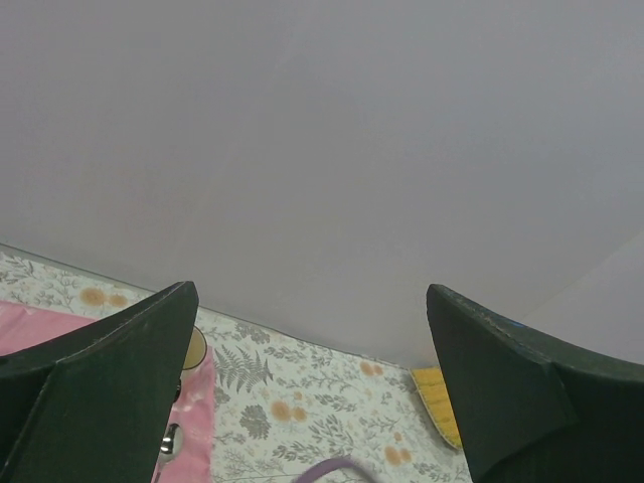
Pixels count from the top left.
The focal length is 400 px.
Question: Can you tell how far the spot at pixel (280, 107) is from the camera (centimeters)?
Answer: 59.1 cm.

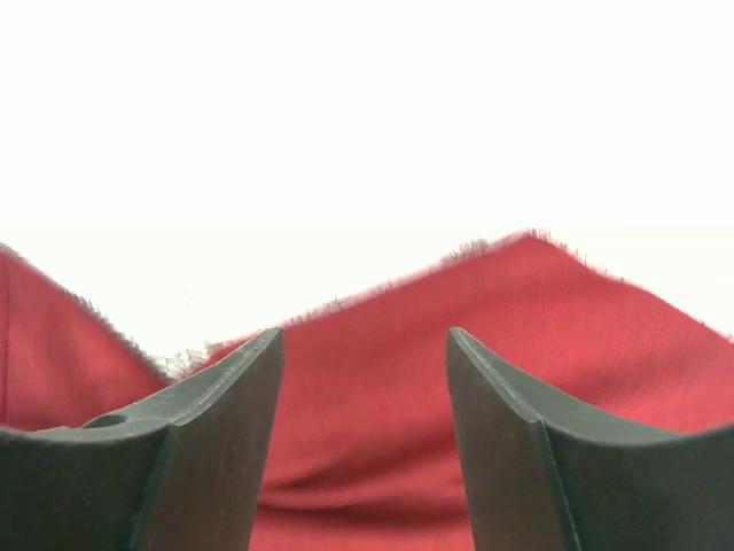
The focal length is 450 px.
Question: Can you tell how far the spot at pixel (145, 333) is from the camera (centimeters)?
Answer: 24.5 cm.

